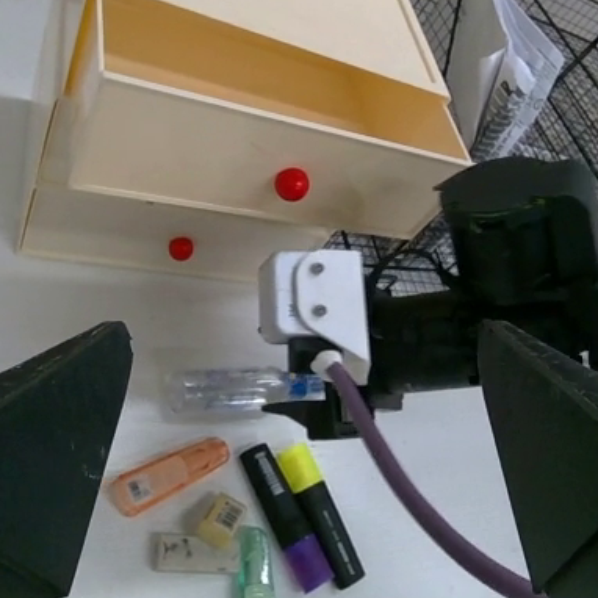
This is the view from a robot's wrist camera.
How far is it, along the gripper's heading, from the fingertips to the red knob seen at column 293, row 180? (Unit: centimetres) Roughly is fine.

16 cm

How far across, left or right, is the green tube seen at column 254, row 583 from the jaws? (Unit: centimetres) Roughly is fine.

4 cm left

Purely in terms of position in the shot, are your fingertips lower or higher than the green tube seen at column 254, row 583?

higher

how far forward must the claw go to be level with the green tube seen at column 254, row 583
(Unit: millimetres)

8 mm

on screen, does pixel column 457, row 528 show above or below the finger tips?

below

